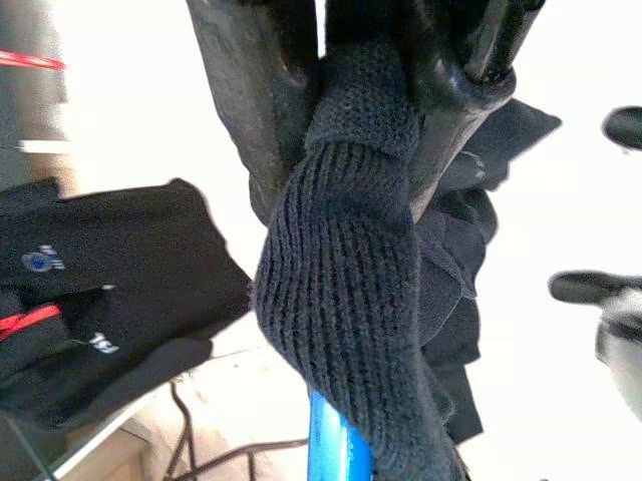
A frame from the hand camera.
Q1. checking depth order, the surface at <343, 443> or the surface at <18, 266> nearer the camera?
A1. the surface at <343, 443>

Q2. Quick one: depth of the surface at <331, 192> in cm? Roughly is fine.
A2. 6 centimetres

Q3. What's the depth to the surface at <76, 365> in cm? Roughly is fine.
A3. 60 centimetres

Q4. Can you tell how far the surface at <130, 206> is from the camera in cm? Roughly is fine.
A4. 82 centimetres

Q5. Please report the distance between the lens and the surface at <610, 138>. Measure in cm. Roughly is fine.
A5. 68 centimetres

